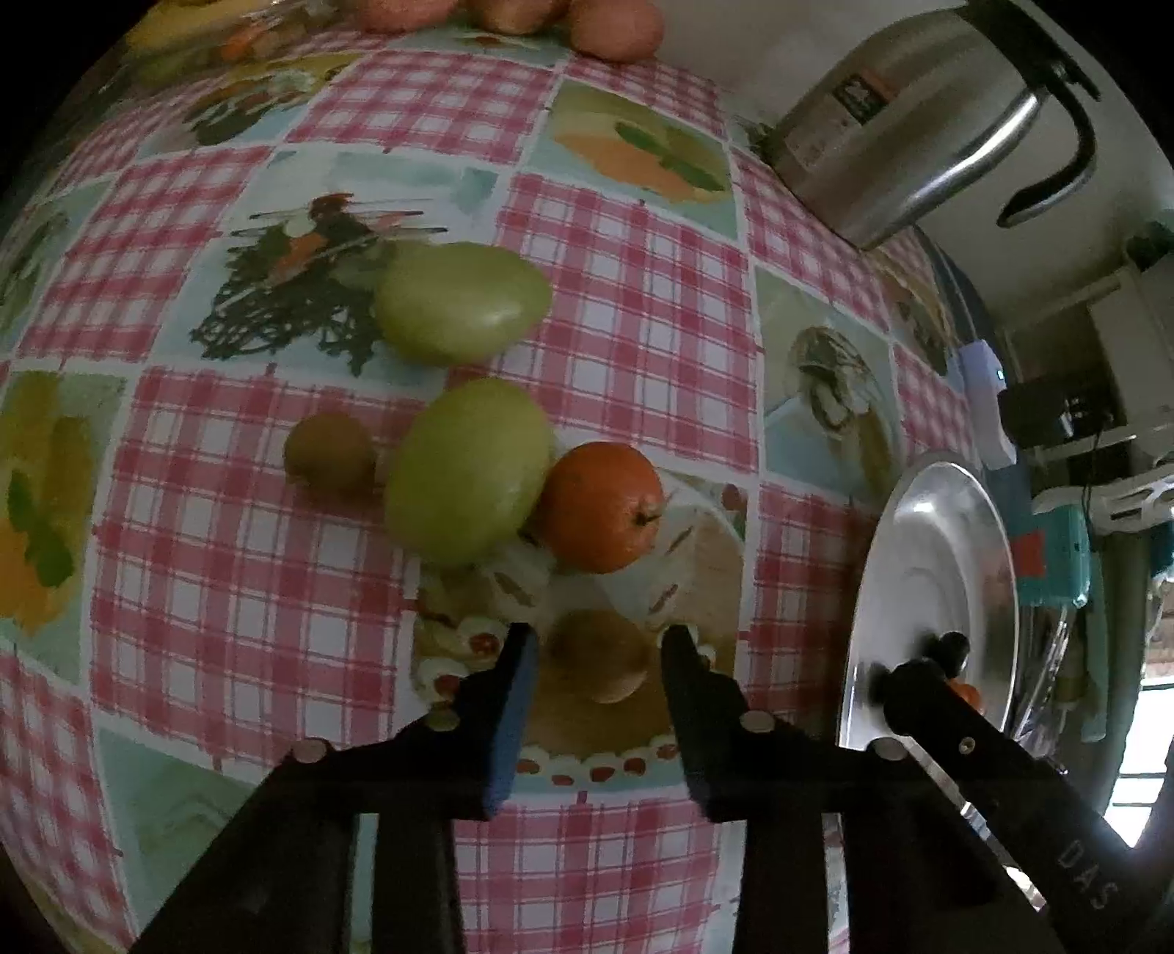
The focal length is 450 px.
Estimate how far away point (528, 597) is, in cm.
13.6
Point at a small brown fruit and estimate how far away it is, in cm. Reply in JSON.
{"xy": [328, 455], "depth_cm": 10.1}
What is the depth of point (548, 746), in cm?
13.0
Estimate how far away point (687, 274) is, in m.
0.180
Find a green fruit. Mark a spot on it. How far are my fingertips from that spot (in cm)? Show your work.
Where the fingertips would meet: pixel (593, 634), depth ~ 13.1 cm
Green fruit: pixel (470, 465), depth ~ 10.1 cm
Ahead = object depth - fingertip depth = 10.1 - 13.1 = -3.0 cm
Right of the fingertips ~ -2.8 cm
Down from the fingertips ~ -4.7 cm
Distance = sqrt(ahead**2 + right**2 + down**2) = sqrt((-3.0)**2 + (-2.8)**2 + (-4.7)**2) = 6.2 cm
